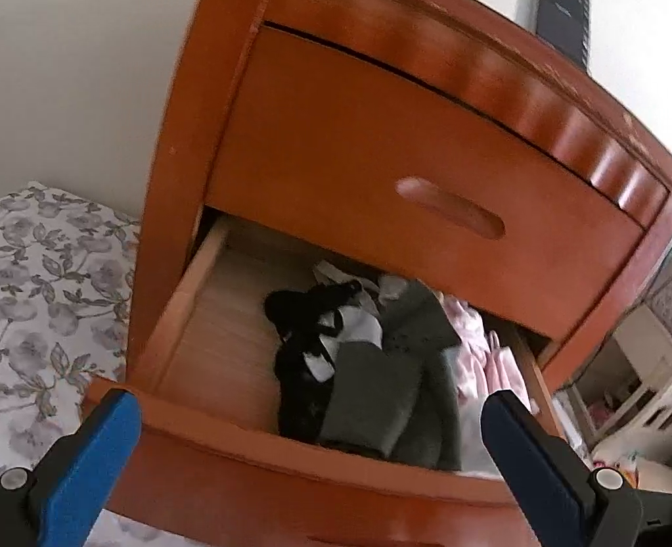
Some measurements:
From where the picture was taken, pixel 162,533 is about 313 millimetres away.
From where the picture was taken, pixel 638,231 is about 307 millimetres away.
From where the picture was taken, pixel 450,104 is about 261 millimetres away.
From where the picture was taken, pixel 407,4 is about 219 millimetres away.
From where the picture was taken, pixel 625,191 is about 287 millimetres away.
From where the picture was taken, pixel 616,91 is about 566 millimetres away.
